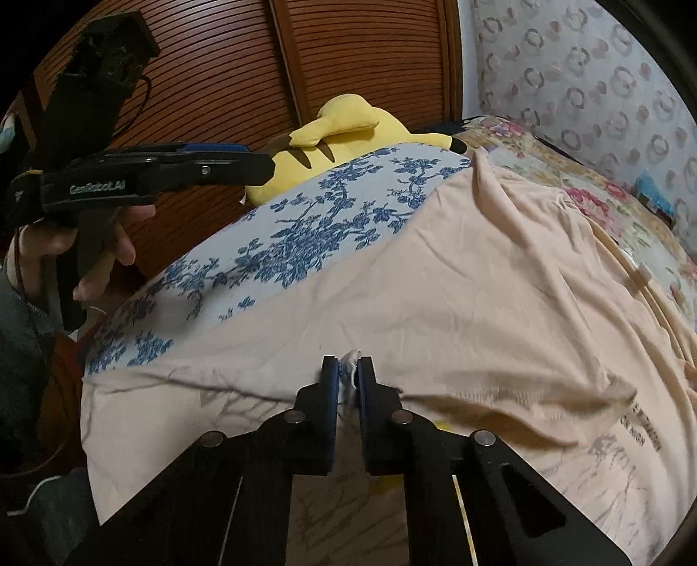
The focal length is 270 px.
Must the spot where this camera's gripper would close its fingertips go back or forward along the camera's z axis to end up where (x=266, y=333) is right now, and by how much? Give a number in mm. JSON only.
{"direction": "forward", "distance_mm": 25}

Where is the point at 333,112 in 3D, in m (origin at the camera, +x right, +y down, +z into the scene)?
(-0.026, -0.381, 0.465)

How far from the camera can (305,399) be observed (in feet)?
0.314

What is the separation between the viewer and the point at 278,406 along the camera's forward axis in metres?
0.127

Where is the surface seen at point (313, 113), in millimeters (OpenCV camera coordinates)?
(-95, -562, 688)

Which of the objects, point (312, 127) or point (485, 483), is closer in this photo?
point (485, 483)

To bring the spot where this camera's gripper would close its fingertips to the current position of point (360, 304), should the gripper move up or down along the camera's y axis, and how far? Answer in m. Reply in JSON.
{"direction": "up", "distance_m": 0.035}

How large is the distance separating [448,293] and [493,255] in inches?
2.04

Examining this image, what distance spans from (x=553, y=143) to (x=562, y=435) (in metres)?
1.968

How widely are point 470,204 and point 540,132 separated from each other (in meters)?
1.871

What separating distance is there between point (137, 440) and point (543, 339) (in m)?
0.255

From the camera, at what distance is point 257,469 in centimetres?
5.9

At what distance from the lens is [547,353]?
0.121 m

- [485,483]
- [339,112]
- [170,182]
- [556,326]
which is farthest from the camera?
[339,112]

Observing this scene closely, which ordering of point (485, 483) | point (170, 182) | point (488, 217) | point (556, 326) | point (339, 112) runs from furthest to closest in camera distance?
1. point (339, 112)
2. point (488, 217)
3. point (556, 326)
4. point (170, 182)
5. point (485, 483)

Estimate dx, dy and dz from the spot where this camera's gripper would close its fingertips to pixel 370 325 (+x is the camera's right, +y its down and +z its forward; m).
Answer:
(0.012, -0.024, 0.016)

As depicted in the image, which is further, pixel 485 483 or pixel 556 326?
pixel 556 326

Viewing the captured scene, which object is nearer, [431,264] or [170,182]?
[170,182]

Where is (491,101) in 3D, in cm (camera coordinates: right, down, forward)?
(103.2, -142.4, 138.2)

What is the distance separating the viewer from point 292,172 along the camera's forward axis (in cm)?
45.3

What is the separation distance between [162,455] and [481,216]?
27.3cm

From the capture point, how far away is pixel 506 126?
87.5 cm

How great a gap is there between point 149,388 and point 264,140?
74.9 centimetres

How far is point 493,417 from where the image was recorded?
113 millimetres

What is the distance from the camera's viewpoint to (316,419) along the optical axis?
0.083 meters

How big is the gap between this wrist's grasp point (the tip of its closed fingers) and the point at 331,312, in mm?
40

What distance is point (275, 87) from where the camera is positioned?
578 mm
